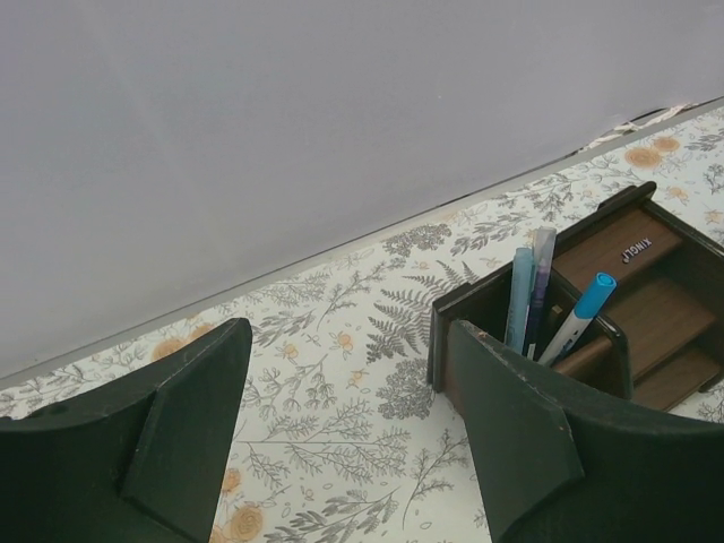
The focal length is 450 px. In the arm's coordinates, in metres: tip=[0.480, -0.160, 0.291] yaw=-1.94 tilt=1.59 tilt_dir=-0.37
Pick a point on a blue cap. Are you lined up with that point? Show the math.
Blue cap: at (602, 285)
Where the gripper would land if lowered vertically: (401, 516)
Gap right in the picture: about 0.134 m
Gap up in the picture: about 0.082 m
Picture right, in the arm's axes = (cos(yaw), sin(yaw)) = (cos(-1.94), sin(-1.94)) = (-0.361, -0.933)
Picture up, in the arm's axes = (-sin(yaw), cos(yaw)) = (0.933, -0.361)
Move = gap right * picture right + gap up * picture up = 0.134 * (-0.361, -0.933) + 0.082 * (0.933, -0.361) = (0.028, -0.155) m
Target = tip + move = (0.480, -0.160) + (0.028, -0.155) = (0.508, -0.315) m
Length of the move = sqrt(0.028^2 + (-0.155)^2) = 0.158 m
Lined up (within 0.02 m)? 0.158 >= 0.02, so no
